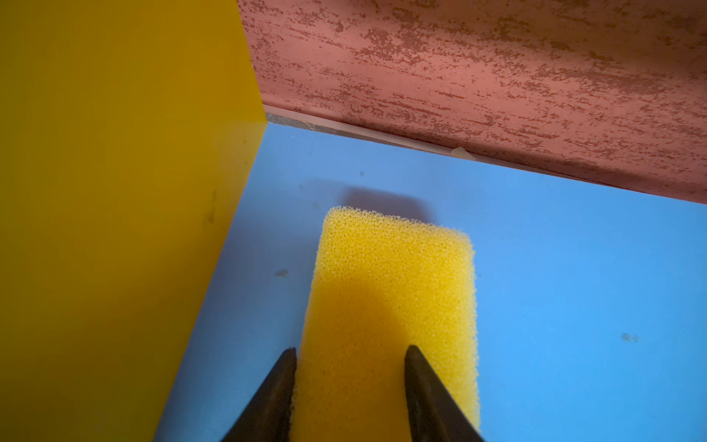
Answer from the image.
Query: Work out how far pixel (97, 271) is from the camera's viewpoint. Roughly is fine. Write numbers in words.
Result: seven centimetres
Query: What depth does the camera see pixel (112, 55) at? Roughly is fine. Write numbers in words.
Result: six centimetres
Query: Looking at this photo, is pixel (451, 49) farther from the camera than pixel (590, 313)?
Result: yes
Query: Estimate depth: pixel (636, 127). Roughly is fine. Write numbers in words.
Result: thirty centimetres
